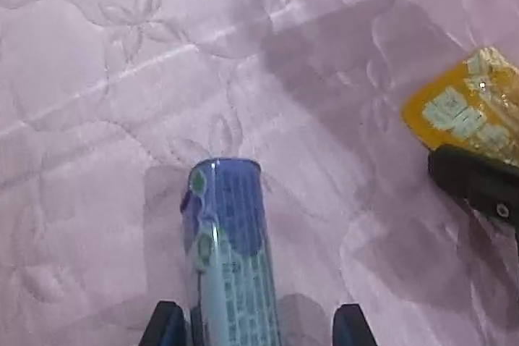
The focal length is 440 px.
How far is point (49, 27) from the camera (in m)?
0.160
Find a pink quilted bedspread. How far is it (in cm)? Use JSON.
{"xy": [32, 60], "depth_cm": 15.3}
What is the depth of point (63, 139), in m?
0.142
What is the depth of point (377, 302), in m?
0.136
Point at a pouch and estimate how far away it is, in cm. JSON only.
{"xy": [488, 121], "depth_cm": 16.8}
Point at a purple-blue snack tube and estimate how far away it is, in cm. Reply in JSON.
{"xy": [238, 313], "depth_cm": 10.9}
